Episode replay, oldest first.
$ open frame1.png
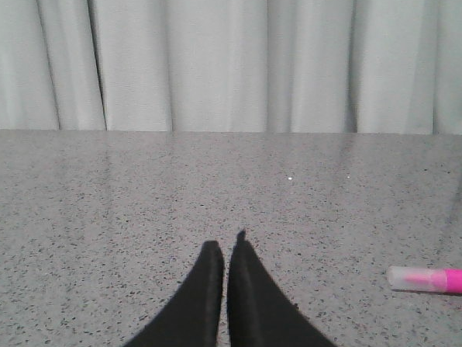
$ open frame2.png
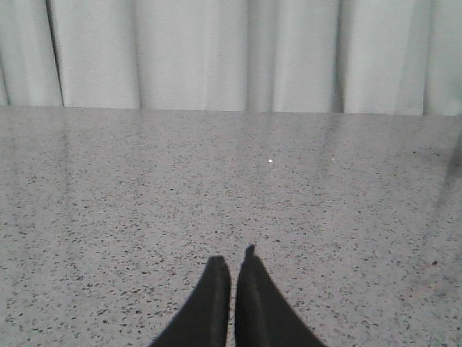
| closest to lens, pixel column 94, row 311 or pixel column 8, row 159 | pixel column 94, row 311 |
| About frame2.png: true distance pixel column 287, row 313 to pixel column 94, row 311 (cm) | 17.8 |
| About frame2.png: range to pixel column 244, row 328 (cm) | 9.2 |
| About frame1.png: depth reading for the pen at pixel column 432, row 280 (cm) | 26.5 |
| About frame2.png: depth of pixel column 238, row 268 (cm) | 10.3 |
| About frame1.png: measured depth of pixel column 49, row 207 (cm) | 37.8 |
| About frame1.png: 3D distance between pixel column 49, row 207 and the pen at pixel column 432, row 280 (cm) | 33.6 |
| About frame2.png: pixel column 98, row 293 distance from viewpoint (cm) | 24.5 |
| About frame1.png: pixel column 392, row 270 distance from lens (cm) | 27.3 |
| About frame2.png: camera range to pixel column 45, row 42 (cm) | 56.5 |
